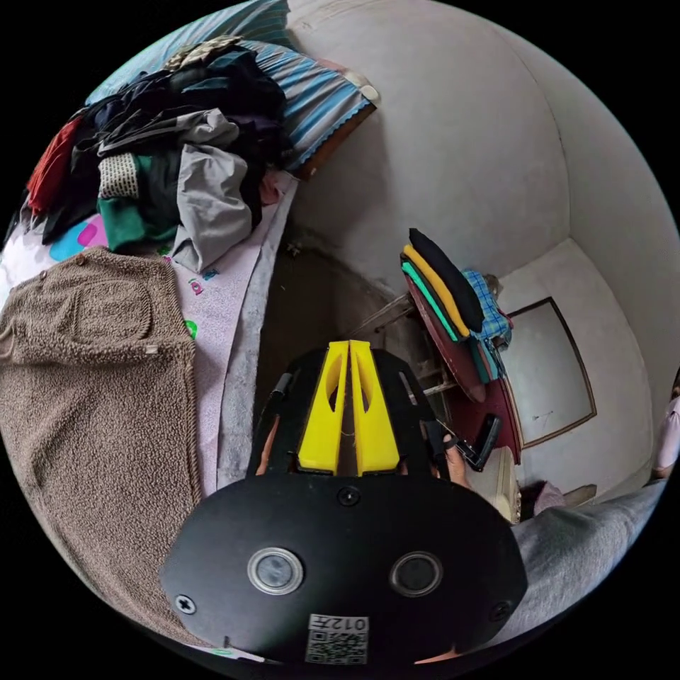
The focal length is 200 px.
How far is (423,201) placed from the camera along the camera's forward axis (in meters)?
1.36

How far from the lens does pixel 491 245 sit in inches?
66.47

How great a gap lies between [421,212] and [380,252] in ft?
1.76

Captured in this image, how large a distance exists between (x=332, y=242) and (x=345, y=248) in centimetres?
13.2

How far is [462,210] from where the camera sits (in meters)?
1.39

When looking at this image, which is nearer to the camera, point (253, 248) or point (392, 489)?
point (392, 489)

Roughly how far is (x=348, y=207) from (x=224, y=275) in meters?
1.53

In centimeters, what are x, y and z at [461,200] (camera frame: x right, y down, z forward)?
(105.4, -131.0, 130.9)

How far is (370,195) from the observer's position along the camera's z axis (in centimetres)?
132.6

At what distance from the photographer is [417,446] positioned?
66 mm

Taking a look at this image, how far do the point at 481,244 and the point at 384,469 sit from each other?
2.48 meters

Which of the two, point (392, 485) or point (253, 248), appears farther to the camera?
point (253, 248)

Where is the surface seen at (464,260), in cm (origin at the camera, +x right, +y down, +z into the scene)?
(135.4, -96.5, 188.1)

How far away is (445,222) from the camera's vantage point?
151.7cm

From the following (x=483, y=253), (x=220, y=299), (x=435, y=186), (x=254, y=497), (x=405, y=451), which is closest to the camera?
(x=254, y=497)

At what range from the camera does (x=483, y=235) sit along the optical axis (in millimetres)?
1597

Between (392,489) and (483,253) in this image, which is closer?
(392,489)

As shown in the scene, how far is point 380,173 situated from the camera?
117.2cm

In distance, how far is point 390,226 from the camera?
157.1 centimetres

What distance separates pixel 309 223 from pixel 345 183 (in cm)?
45.7

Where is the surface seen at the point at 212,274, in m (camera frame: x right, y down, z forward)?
(-0.220, -0.119, 0.277)

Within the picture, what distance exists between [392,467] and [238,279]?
355mm

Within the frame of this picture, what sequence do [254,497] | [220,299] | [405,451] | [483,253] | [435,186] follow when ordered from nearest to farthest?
[254,497] < [405,451] < [220,299] < [435,186] < [483,253]
